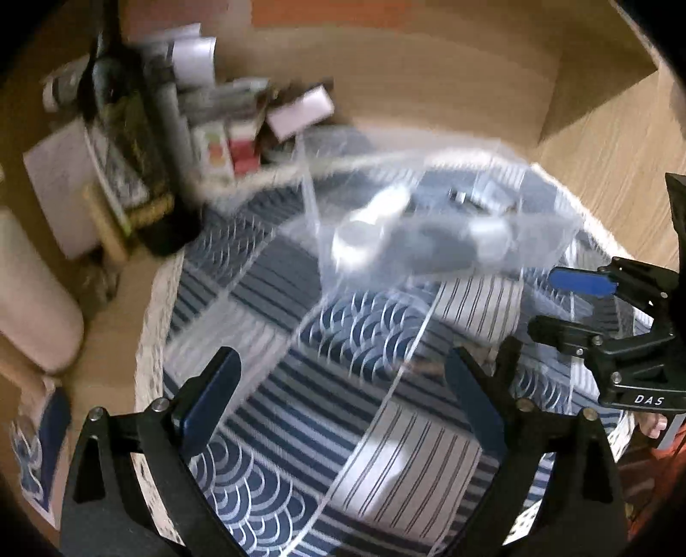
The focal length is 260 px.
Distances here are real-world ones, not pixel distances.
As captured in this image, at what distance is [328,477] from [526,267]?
25.0cm

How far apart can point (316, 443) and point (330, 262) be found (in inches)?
4.28

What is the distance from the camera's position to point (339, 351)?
16.6cm

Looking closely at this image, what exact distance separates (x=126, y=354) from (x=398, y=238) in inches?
8.98

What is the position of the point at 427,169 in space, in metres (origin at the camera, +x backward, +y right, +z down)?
(-0.327, 0.117, -0.146)

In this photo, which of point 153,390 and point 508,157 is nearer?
point 153,390

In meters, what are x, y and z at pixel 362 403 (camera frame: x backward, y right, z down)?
(-0.145, 0.012, 0.076)

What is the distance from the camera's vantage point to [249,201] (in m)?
0.255

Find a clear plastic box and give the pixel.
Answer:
[428, 205]

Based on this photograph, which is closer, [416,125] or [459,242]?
[459,242]

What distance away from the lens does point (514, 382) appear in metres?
0.148

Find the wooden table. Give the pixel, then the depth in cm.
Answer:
(428,86), 29.7 cm

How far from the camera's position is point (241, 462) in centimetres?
10.9

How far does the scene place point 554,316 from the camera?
0.184 m

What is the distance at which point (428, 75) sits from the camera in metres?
0.283

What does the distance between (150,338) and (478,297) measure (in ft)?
0.869

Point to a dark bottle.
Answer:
[128, 142]

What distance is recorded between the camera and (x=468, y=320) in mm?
183

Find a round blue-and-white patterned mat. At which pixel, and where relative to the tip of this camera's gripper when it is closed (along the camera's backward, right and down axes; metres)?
(325, 385), offset (-0.021, -0.010, 0.032)

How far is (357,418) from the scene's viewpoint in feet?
0.455

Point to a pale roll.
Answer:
[34, 295]

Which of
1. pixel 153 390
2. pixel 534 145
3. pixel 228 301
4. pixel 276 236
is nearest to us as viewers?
pixel 153 390
